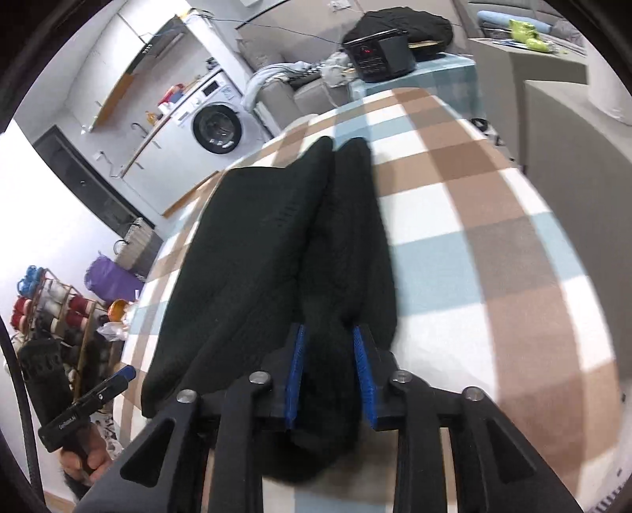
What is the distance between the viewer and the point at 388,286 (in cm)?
16.2

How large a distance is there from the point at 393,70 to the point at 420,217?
3.067ft

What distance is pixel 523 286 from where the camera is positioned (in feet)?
0.414

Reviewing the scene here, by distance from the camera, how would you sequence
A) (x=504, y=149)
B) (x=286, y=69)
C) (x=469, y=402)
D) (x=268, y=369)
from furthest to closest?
(x=286, y=69)
(x=504, y=149)
(x=268, y=369)
(x=469, y=402)

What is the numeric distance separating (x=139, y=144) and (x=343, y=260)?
3.582m

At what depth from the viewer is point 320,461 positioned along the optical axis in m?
0.112

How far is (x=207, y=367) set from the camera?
0.489ft

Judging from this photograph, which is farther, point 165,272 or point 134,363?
point 165,272

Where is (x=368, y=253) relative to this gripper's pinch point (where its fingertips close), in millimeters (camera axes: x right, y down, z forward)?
(31, -50, 46)

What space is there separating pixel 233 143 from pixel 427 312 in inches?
86.60

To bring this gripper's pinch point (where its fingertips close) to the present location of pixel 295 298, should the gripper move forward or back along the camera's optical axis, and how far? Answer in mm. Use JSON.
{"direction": "forward", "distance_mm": 41}

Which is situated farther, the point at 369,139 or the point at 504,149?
the point at 504,149

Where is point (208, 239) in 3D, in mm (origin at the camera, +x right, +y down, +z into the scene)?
(-128, -36, 243)

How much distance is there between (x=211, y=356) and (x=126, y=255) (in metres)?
1.629

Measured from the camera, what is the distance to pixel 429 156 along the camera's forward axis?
23.3 centimetres

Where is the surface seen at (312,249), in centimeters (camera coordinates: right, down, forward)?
(-1.0, -1.8, 19.3)

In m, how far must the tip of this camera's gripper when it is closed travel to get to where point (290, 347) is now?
0.035

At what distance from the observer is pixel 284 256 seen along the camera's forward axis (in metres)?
0.183

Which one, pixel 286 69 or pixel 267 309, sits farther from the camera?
pixel 286 69

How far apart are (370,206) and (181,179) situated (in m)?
2.802

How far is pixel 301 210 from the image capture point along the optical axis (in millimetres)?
205

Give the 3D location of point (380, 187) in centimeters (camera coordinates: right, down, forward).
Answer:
(5.9, -8.9, 23.8)

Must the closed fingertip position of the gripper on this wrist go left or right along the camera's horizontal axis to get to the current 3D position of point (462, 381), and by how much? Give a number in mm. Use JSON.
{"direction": "right", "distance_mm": 81}

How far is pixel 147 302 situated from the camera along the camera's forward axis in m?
0.371

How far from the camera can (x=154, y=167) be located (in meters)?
2.067

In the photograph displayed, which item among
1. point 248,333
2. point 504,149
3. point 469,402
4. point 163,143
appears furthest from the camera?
point 163,143

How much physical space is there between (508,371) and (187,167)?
9.180ft
